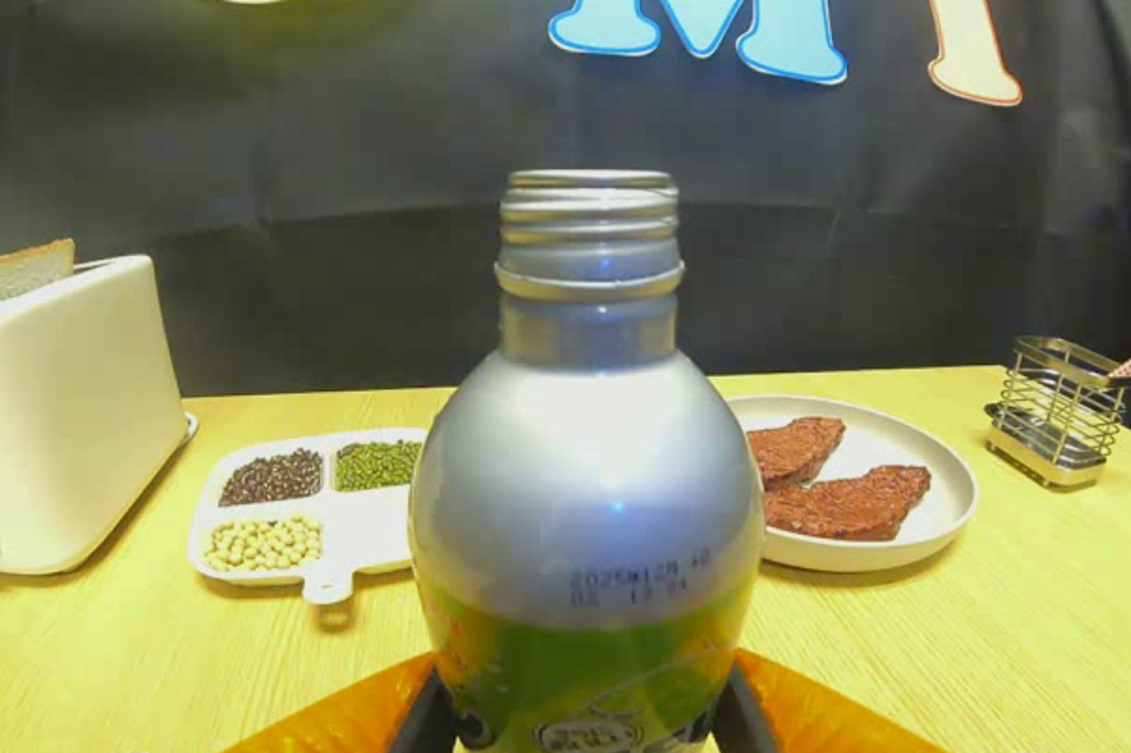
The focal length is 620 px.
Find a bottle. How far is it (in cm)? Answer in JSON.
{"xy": [582, 484], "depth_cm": 8.2}
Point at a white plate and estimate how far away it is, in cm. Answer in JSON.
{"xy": [883, 443], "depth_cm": 41.5}
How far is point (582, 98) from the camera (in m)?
0.501
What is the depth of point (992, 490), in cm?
37.0
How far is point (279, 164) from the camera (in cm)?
46.0
